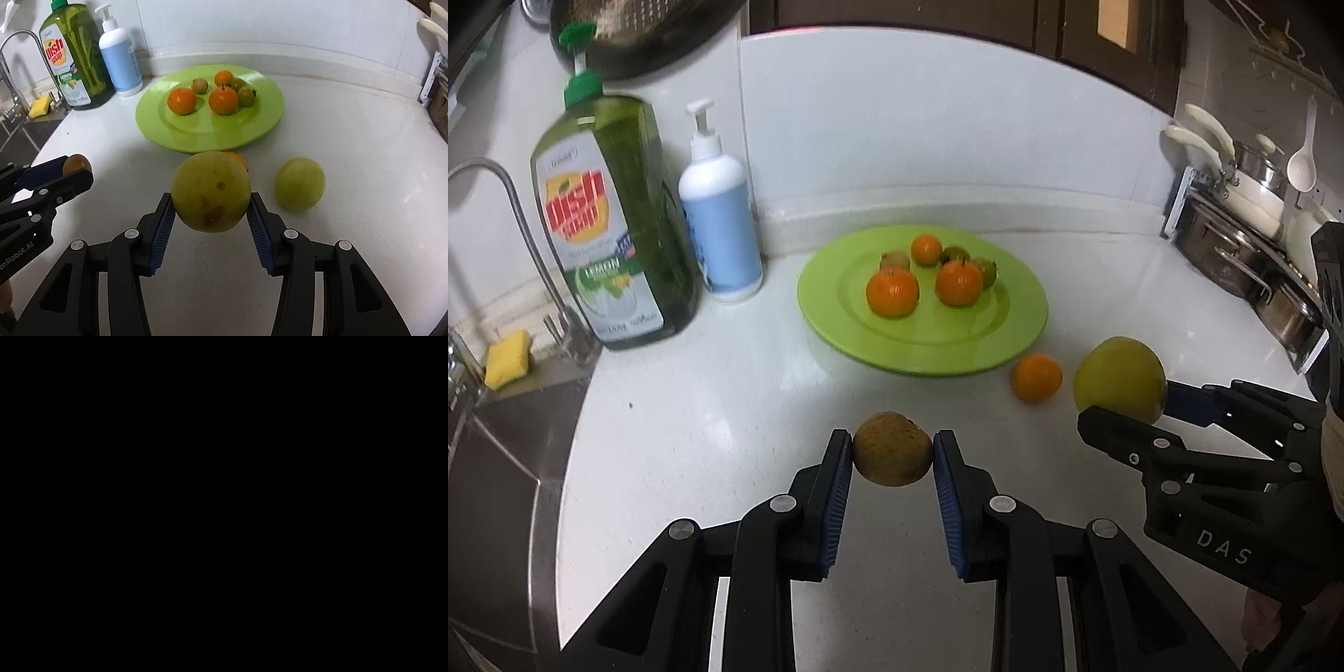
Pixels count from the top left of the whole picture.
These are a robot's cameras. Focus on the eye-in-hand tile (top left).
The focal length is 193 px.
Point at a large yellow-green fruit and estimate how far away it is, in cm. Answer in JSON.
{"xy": [211, 191], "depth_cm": 9.4}
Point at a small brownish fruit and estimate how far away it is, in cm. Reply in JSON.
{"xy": [199, 85], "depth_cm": 29.7}
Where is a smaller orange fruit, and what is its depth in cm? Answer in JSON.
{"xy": [223, 78], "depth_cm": 29.7}
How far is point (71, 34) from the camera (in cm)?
22.2
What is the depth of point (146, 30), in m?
0.327
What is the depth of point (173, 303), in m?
0.118
